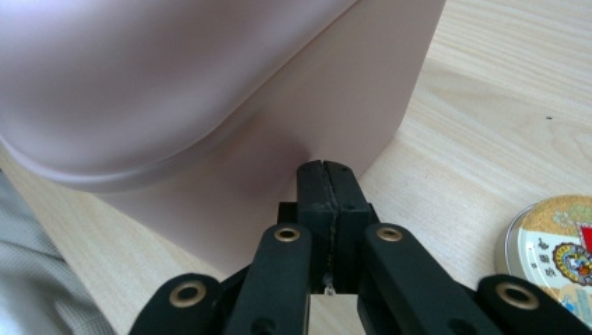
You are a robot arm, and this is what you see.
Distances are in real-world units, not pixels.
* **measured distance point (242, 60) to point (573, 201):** 0.172 m
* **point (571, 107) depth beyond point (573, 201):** 0.055 m
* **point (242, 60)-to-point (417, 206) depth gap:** 0.114 m
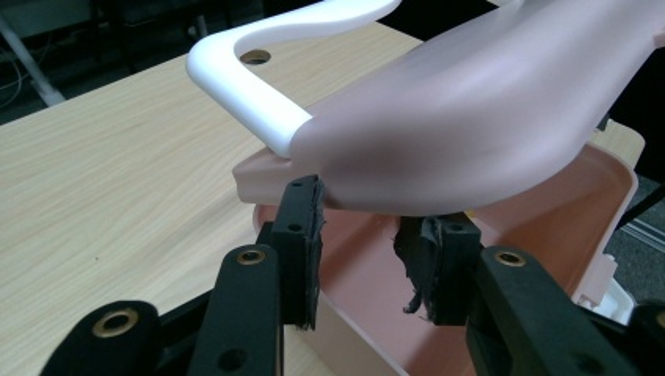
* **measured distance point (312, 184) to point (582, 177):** 0.245 m
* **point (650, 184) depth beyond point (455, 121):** 1.348 m
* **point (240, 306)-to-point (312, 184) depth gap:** 0.047 m
